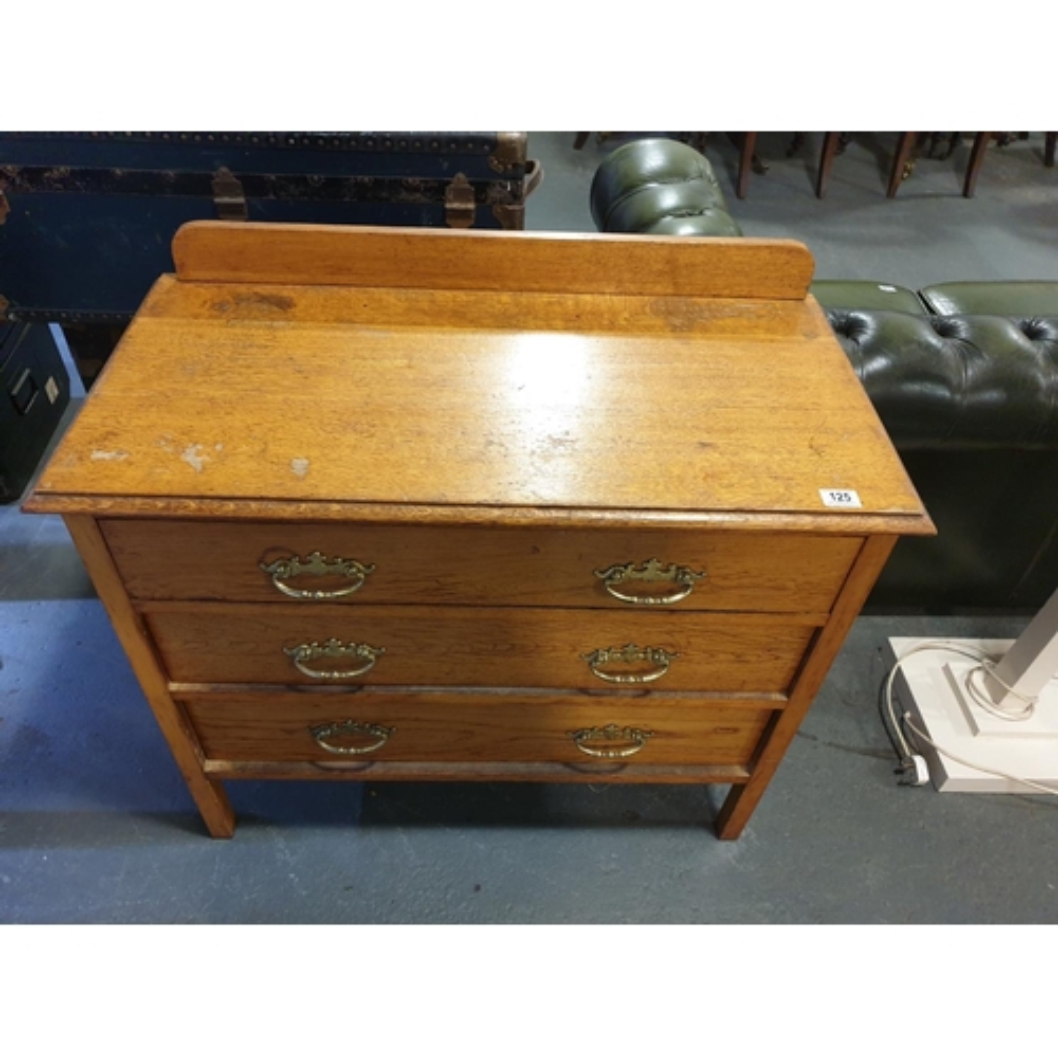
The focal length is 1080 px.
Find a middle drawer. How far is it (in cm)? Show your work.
Position in the image: (481, 648)
Endpoints: (157, 642), (805, 648)
Size in the image = √((805 - 157)² + (648 - 642)²) = 648 px
Physical size ≈ 76.4 cm
Distance from the camera = focal length × physical size / size in the image = 1080 × 76.4 / 648 = 127.3 cm
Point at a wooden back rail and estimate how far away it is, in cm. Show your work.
Position in the image: (491, 261)
Endpoints: (174, 248), (809, 274)
Size in the image = √((809 - 174)² + (274 - 248)²) = 636 px
Physical size ≈ 78.1 cm
Distance from the camera = focal length × physical size / size in the image = 1080 × 78.1 / 636 = 132.6 cm
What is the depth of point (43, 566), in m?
1.959
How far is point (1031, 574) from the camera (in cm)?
182.4
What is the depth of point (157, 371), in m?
1.208
